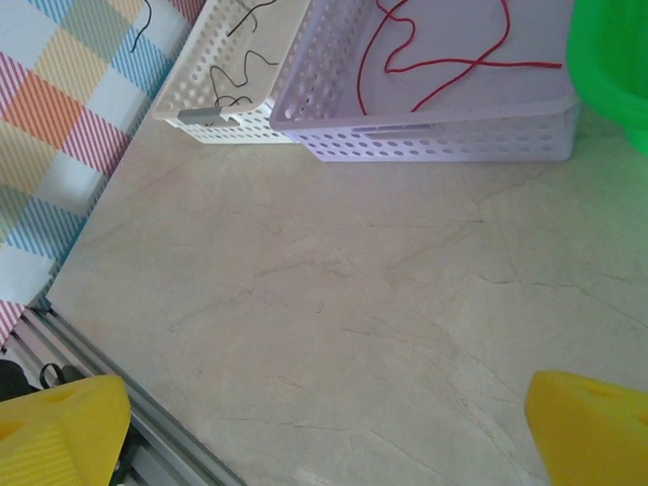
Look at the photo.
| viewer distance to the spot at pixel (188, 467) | 37.6 cm |
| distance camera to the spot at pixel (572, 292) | 26.8 cm |
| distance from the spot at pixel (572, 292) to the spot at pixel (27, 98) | 76.3 cm |
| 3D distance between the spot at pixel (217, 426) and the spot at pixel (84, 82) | 61.5 cm |
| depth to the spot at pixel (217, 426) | 37.8 cm |
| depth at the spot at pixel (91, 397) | 8.1 cm |
